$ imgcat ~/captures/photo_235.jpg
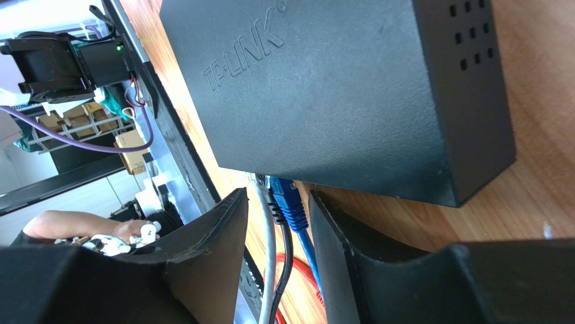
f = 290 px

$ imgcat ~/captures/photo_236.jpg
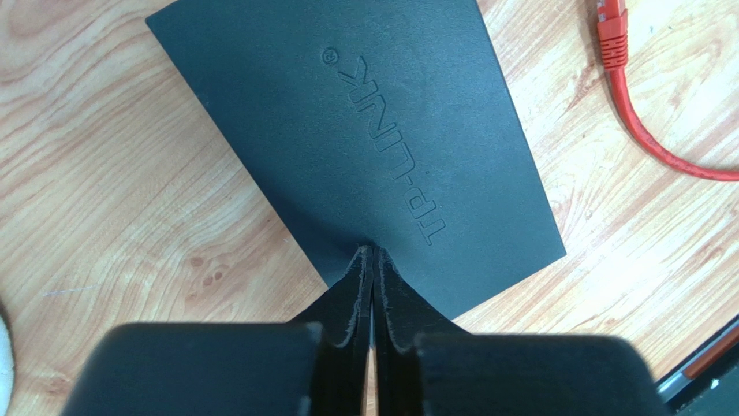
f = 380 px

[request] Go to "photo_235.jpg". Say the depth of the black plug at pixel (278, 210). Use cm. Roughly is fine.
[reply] Approx. 16 centimetres
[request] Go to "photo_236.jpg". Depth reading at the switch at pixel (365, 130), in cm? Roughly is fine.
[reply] Approx. 14 centimetres
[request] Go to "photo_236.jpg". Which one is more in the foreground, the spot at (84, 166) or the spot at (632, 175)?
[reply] The spot at (84, 166)
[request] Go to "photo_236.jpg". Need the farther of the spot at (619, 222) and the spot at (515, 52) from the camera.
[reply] The spot at (619, 222)
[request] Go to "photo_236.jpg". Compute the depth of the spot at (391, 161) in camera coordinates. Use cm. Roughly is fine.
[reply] Approx. 14 centimetres
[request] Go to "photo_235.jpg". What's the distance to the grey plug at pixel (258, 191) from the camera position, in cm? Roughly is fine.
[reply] Approx. 17 centimetres
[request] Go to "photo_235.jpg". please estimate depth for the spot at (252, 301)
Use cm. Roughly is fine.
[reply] Approx. 41 centimetres
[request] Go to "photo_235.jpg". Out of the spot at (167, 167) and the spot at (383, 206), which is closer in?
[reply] The spot at (383, 206)
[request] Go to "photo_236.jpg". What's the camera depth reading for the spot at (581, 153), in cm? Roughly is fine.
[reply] Approx. 18 centimetres
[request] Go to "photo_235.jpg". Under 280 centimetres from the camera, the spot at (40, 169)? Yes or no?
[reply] No
